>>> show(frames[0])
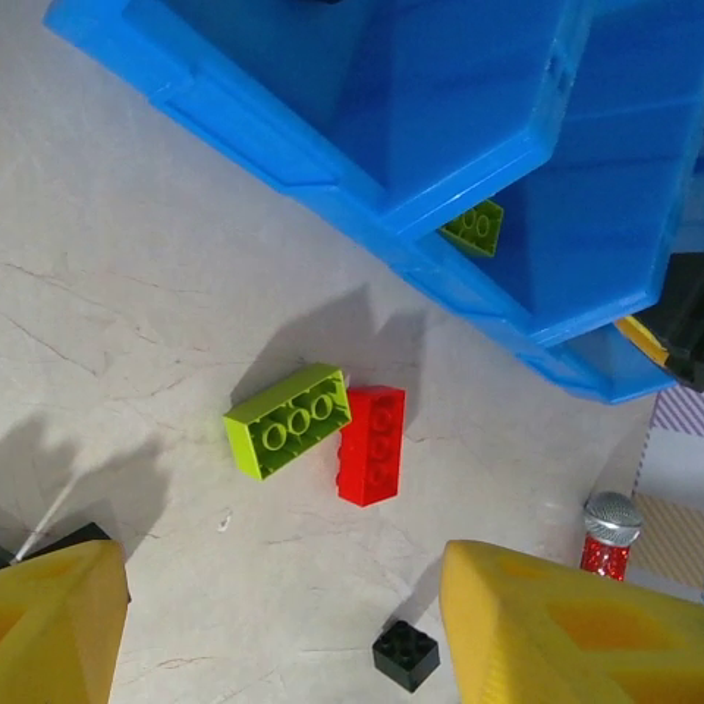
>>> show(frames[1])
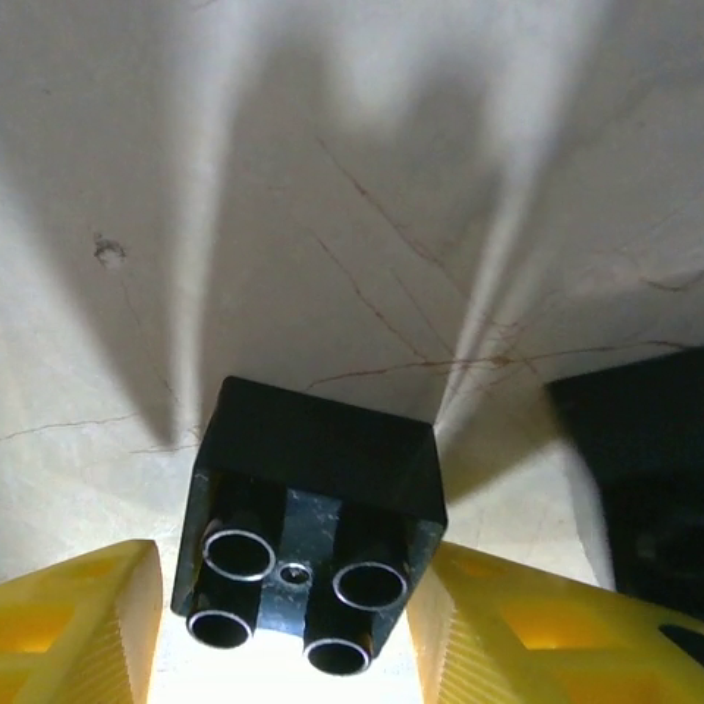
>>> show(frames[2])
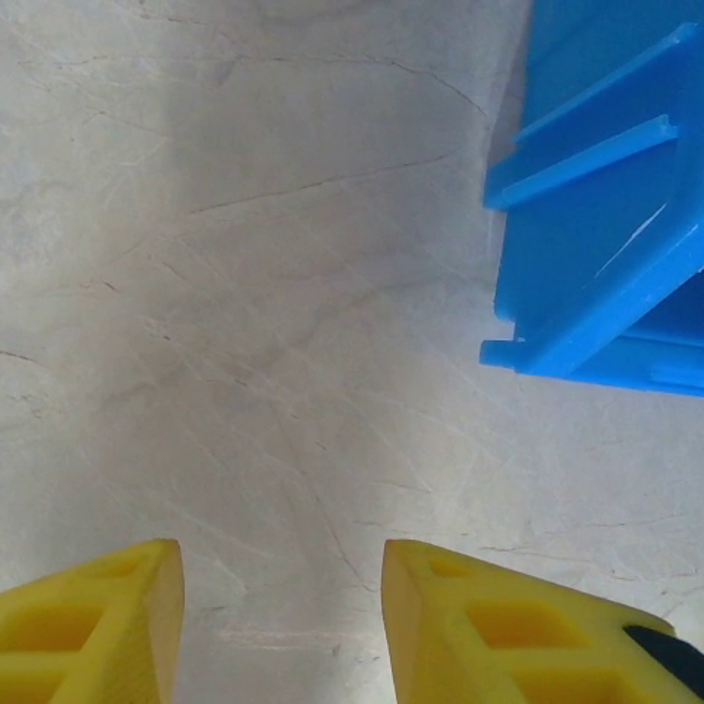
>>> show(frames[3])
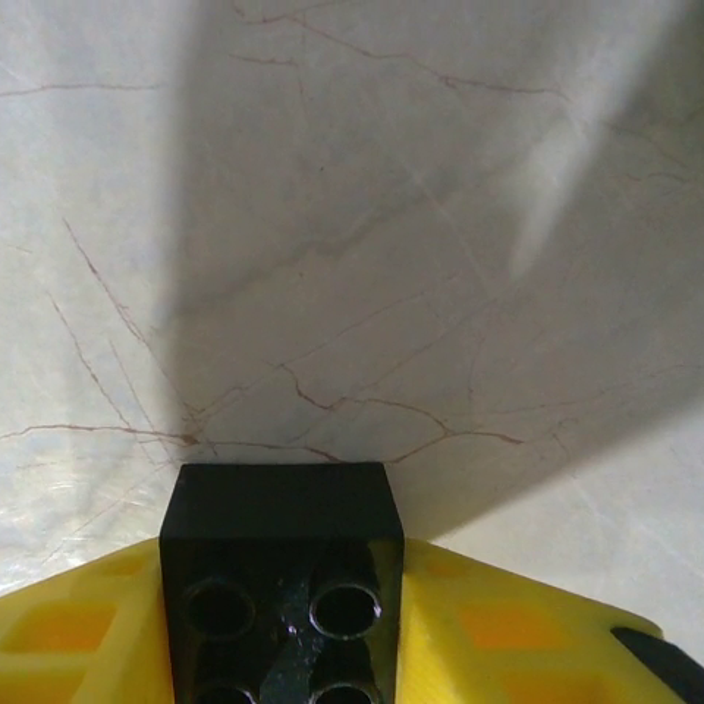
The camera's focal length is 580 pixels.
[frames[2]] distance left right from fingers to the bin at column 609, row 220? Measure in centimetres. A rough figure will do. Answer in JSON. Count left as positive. {"left_cm": -8}
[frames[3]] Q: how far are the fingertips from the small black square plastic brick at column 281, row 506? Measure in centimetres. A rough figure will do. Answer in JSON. {"estimate_cm": 2}
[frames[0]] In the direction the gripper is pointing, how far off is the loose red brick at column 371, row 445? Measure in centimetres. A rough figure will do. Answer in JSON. {"estimate_cm": 20}
